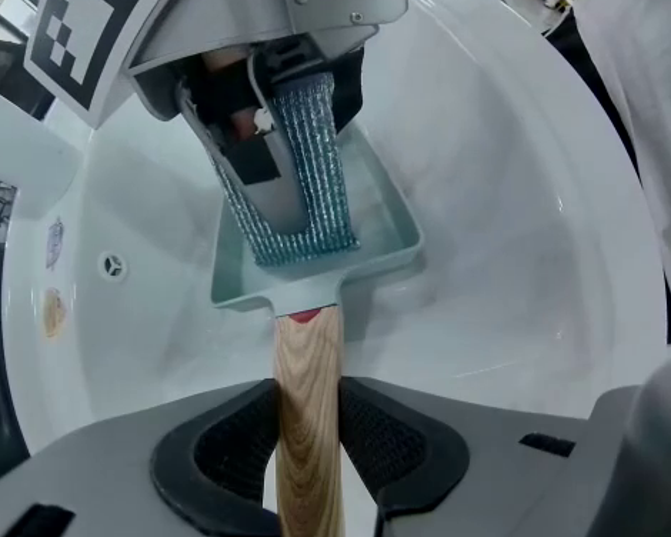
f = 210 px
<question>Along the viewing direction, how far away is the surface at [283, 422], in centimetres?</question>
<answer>Roughly 9.6 centimetres from the viewpoint.</answer>
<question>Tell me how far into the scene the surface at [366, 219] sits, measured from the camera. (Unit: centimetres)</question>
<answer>That's 18.6 centimetres.</answer>
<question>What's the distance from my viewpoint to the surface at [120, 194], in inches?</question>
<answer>5.2 inches, roughly.</answer>
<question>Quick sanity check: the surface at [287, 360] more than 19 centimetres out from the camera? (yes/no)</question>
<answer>no</answer>
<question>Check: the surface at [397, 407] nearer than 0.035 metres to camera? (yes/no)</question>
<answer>no</answer>
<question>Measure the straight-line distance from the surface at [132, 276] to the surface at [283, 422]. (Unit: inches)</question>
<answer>About 6.5 inches.</answer>
